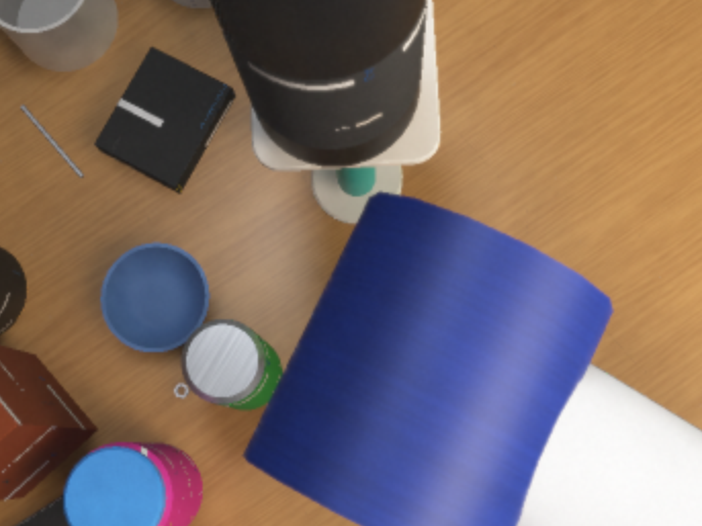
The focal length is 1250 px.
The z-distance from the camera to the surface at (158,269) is 36.3in.
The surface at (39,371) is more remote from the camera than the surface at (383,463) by 19.2in.
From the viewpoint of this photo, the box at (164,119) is 36.1in away.
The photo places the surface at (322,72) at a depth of 18.7in.
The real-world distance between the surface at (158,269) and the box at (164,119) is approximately 4.4in.
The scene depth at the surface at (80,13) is 34.2in.
